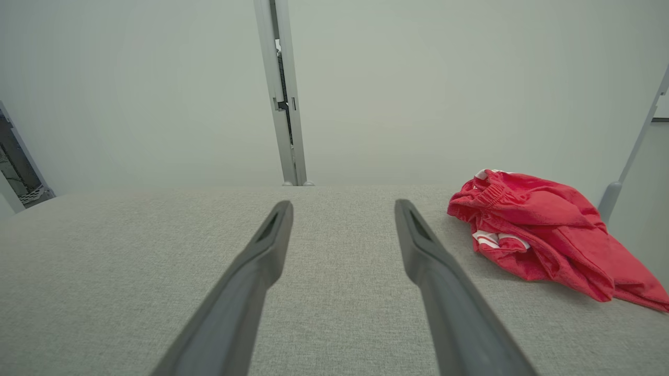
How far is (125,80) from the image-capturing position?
0.750 meters

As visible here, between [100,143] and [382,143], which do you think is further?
[100,143]

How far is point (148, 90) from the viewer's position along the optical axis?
2.487 feet

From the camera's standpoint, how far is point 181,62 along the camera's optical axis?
28.10 inches

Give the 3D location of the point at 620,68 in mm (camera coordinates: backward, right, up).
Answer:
(-608, 720, 299)

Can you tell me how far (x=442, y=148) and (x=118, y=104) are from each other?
0.998 metres

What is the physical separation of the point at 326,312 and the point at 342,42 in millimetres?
633

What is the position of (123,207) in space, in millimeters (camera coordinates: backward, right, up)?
(-470, -390, -39)

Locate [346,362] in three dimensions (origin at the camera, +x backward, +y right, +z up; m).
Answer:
(-0.214, 0.011, -0.147)

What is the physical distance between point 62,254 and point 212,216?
0.684 feet

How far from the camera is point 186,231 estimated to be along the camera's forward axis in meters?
0.381

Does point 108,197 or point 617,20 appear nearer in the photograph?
point 108,197

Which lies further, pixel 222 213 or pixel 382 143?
pixel 382 143

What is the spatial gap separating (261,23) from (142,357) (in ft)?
2.344

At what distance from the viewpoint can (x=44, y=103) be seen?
80.8 cm

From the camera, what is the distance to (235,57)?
694mm

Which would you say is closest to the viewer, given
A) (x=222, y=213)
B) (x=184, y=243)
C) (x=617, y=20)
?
(x=184, y=243)

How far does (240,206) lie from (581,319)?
461 millimetres

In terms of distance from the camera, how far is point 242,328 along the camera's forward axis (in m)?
0.064

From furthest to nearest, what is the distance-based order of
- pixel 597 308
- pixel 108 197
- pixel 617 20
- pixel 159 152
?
1. pixel 159 152
2. pixel 617 20
3. pixel 108 197
4. pixel 597 308

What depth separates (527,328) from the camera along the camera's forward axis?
0.229 meters

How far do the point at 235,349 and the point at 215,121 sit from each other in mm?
830

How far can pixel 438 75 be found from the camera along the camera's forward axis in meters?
0.664
